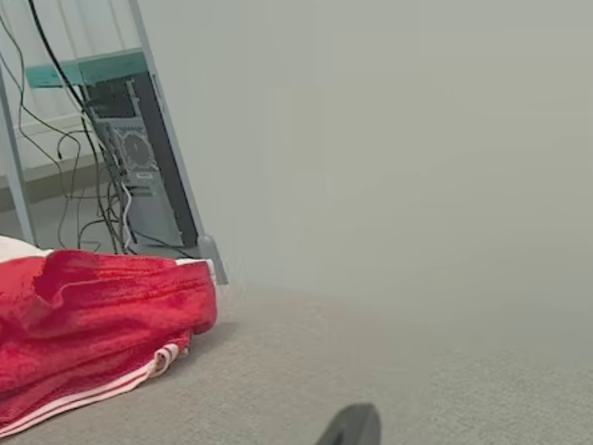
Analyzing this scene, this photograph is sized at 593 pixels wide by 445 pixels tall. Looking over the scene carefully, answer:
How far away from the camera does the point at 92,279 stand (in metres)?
0.502

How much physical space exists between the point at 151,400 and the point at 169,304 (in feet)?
0.259

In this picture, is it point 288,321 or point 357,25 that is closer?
point 288,321

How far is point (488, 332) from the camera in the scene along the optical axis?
2.715ft

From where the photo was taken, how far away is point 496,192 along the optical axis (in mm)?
749

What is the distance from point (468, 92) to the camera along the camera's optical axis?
741mm

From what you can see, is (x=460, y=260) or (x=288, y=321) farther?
(x=460, y=260)

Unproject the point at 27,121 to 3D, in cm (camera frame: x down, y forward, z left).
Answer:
(-35.2, 305.5, 98.4)

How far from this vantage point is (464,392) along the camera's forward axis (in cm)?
38.6

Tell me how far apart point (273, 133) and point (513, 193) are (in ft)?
1.366

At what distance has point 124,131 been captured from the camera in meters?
2.038

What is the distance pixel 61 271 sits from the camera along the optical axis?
48.4 centimetres

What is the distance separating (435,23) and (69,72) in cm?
125.3

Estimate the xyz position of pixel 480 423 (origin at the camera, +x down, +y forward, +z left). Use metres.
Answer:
(0.109, 0.347, -0.096)

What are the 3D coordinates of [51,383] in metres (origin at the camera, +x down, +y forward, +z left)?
(0.105, 0.472, 0.153)

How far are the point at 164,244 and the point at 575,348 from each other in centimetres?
149.7

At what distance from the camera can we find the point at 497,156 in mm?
732

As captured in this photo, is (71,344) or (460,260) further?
(460,260)

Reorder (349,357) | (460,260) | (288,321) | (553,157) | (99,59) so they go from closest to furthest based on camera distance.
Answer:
(349,357) → (288,321) → (553,157) → (460,260) → (99,59)

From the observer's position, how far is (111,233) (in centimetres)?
217.7

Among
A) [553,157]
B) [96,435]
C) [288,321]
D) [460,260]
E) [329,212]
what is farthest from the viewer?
[329,212]

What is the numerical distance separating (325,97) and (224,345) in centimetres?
48.3

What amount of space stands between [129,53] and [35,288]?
5.016 ft
